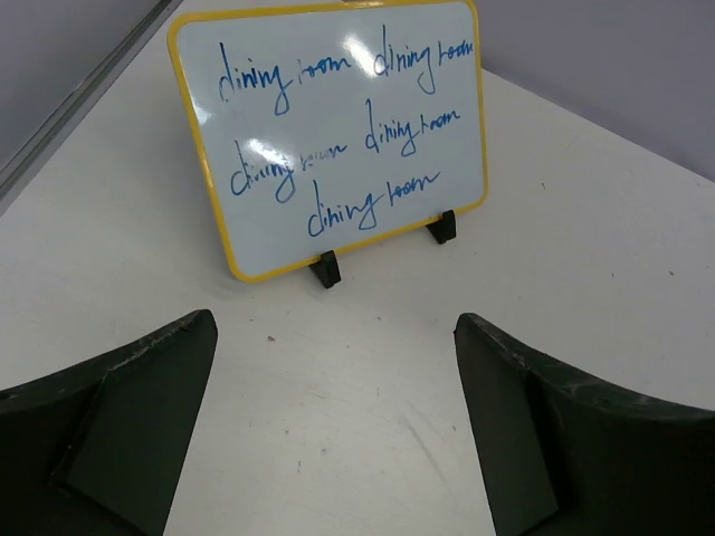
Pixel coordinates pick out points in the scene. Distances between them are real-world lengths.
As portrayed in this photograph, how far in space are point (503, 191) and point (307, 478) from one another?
1.307 feet

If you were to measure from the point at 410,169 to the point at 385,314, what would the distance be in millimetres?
145

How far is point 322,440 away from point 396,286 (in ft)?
0.542

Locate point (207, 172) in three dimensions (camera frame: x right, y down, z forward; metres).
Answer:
(-0.111, -0.078, 0.343)

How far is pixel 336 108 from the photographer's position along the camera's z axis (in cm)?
38.3

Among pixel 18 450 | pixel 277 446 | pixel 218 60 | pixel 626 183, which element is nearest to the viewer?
pixel 18 450

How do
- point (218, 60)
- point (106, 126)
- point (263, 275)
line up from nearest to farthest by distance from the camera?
point (218, 60) → point (263, 275) → point (106, 126)

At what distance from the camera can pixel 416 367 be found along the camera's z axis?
0.417 meters

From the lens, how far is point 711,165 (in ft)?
2.213

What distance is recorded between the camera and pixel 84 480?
7.8 centimetres

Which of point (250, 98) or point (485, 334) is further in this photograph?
point (250, 98)

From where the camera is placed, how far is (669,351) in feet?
1.690

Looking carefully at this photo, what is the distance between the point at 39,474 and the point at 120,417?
0.074 feet

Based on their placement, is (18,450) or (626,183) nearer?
(18,450)

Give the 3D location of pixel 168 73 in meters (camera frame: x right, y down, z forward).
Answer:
(-0.198, -0.218, 0.476)

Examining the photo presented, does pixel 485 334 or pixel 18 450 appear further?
pixel 485 334

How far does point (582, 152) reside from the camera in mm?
620

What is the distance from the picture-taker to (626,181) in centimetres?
62.1

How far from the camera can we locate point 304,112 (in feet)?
1.216

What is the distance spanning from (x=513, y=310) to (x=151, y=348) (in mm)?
434

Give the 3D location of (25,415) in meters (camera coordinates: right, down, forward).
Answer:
(-0.048, 0.021, 0.065)

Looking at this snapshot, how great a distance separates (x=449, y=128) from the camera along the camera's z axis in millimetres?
446

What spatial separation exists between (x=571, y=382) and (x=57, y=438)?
91 mm
